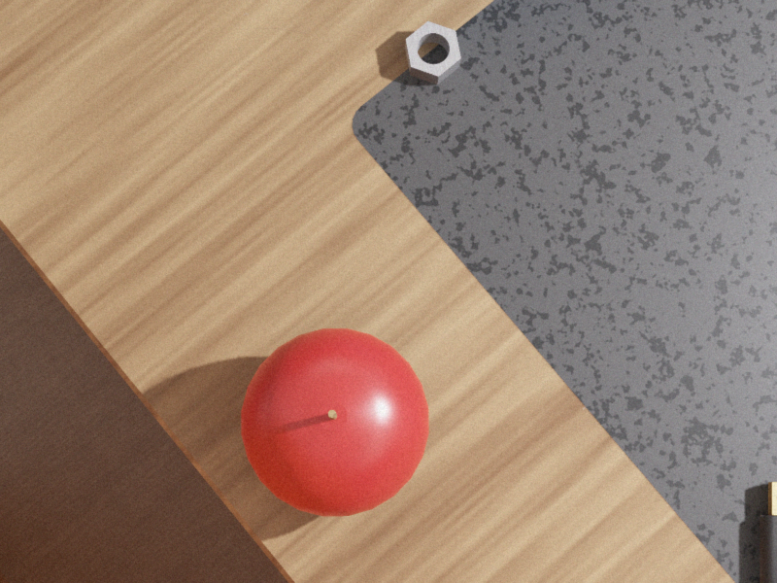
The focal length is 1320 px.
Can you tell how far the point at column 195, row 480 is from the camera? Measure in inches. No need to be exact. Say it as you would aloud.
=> forty-four inches
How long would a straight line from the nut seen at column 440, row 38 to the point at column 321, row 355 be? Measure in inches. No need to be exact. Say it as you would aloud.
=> six inches
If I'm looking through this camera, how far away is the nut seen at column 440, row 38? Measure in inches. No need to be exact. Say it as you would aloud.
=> twenty inches
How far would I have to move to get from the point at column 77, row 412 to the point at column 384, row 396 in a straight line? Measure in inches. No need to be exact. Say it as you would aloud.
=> thirty inches
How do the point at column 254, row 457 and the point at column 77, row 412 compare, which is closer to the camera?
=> the point at column 254, row 457
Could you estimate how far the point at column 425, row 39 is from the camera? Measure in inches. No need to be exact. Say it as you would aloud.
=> twenty inches
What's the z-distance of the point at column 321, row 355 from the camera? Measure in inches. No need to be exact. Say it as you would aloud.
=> seventeen inches
